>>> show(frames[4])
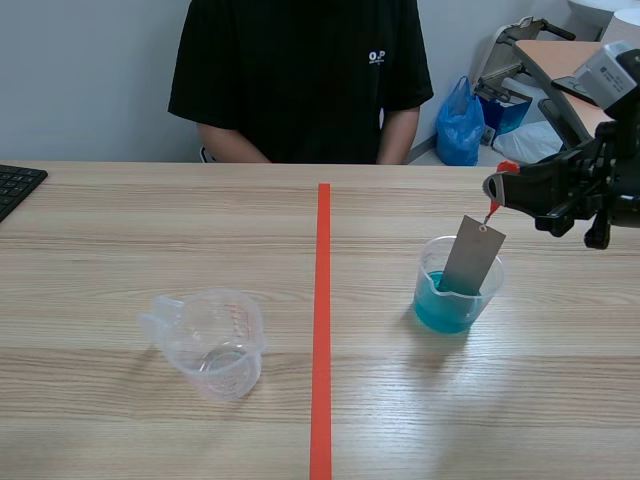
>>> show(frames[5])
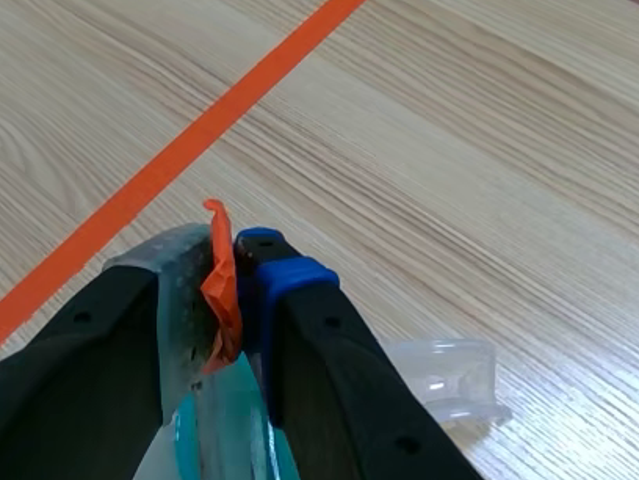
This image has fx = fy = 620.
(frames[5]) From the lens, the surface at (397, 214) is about 13.0 inches away.
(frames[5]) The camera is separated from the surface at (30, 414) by 2.7 inches.
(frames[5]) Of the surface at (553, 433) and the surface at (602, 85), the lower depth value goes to the surface at (553, 433).
